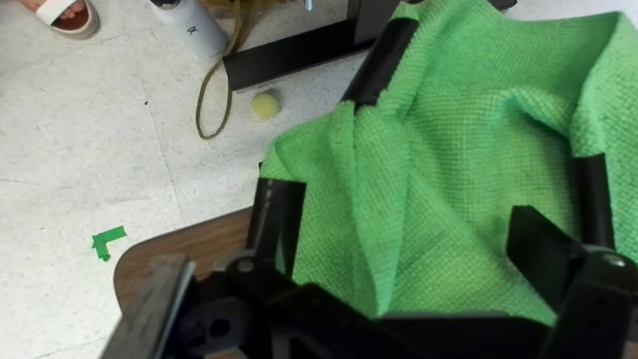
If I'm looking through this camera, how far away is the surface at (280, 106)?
33.4 inches

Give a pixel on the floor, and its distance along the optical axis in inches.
(80, 141), 35.3 inches

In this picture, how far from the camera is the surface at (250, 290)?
4.1 inches

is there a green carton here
nope

